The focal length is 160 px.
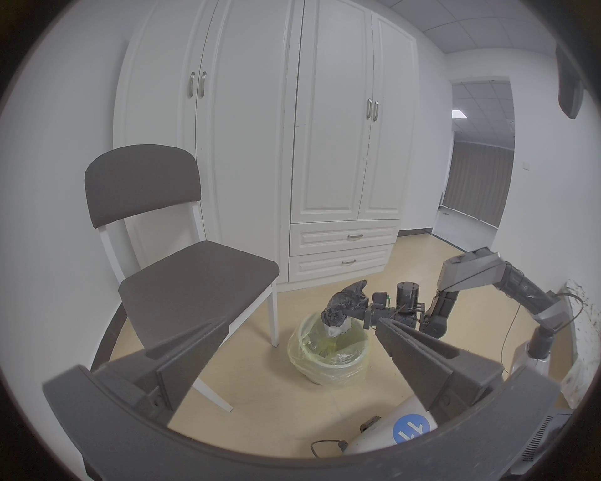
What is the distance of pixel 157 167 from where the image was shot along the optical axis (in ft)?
1.211

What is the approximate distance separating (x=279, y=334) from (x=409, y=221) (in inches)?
81.07

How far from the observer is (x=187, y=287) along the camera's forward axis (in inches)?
13.43

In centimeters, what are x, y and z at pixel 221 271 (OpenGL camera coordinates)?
(-21.4, -8.4, -41.5)

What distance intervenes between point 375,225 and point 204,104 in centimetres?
105.9

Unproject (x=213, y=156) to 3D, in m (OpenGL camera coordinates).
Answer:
(-0.336, 0.333, -0.547)

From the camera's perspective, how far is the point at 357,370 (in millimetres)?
378

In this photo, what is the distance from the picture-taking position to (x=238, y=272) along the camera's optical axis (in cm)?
42.0

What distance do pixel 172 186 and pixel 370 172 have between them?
0.894 m

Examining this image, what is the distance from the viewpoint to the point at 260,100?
1.656ft

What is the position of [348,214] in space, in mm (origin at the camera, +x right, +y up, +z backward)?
(269, 144, -863)

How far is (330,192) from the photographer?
0.775 metres

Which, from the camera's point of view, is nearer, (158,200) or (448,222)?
(158,200)

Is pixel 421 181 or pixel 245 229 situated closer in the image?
pixel 245 229

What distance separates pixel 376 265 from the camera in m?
1.130

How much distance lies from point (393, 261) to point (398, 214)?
0.569m

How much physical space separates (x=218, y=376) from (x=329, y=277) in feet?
2.658

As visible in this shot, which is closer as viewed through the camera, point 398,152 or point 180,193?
point 180,193

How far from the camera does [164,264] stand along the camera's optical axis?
0.412m

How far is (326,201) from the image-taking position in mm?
788

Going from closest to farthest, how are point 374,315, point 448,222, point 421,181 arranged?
point 374,315, point 421,181, point 448,222

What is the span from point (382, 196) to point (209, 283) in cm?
96.4

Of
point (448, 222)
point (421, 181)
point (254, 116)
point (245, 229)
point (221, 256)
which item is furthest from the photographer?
point (448, 222)
